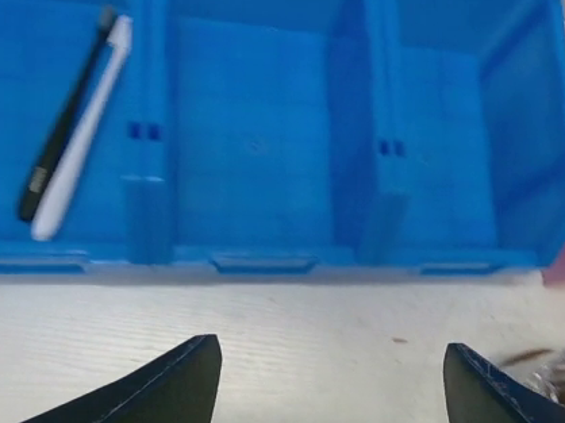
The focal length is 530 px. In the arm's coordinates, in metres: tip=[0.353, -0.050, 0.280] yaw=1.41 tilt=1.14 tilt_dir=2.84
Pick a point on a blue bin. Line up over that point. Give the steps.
Blue bin: at (312, 115)
Spot straight below the gripper: (245, 392)
Error right in the image ~ 0.043 m
Error up in the image ~ 0.233 m
Image right, in the arm's axes = (cos(yaw), sin(yaw)) = (cos(1.41), sin(1.41)) = (0.160, 0.987)
Image up, in the arm's axes = (-sin(yaw), cos(yaw)) = (-0.987, 0.160)
Move = error right * image right + error up * image up = 0.043 * (0.160, 0.987) + 0.233 * (-0.987, 0.160) = (-0.223, 0.080) m
New position = tip + move = (0.353, -0.050) + (-0.223, 0.080) = (0.130, 0.030) m
Length of the move = sqrt((-0.223)**2 + 0.080**2) = 0.237 m
Lined up already (within 0.02 m)? 0.237 >= 0.02, so no
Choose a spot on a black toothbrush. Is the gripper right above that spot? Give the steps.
Black toothbrush: at (57, 142)
Spot straight below the gripper: (245, 392)
Error right in the image ~ -0.148 m
Error up in the image ~ 0.177 m
Image right, in the arm's axes = (cos(yaw), sin(yaw)) = (cos(1.41), sin(1.41)) = (0.160, 0.987)
Image up, in the arm's axes = (-sin(yaw), cos(yaw)) = (-0.987, 0.160)
Move = error right * image right + error up * image up = -0.148 * (0.160, 0.987) + 0.177 * (-0.987, 0.160) = (-0.198, -0.118) m
New position = tip + move = (0.353, -0.050) + (-0.198, -0.118) = (0.155, -0.168) m
Length of the move = sqrt((-0.198)**2 + (-0.118)**2) = 0.230 m
Lined up (within 0.02 m)? 0.230 >= 0.02, so no
